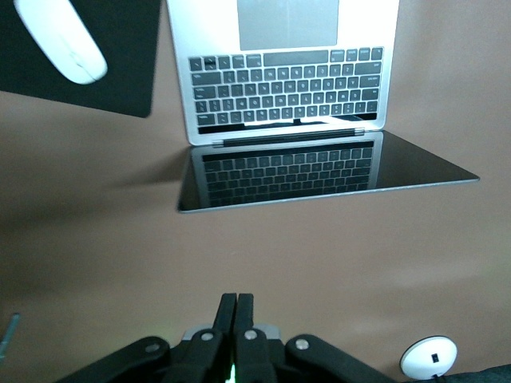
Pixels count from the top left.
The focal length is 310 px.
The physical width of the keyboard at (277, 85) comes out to 9.1 cm.
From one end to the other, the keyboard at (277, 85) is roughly 27.0 cm.
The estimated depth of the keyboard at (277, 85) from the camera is 43.4 cm.
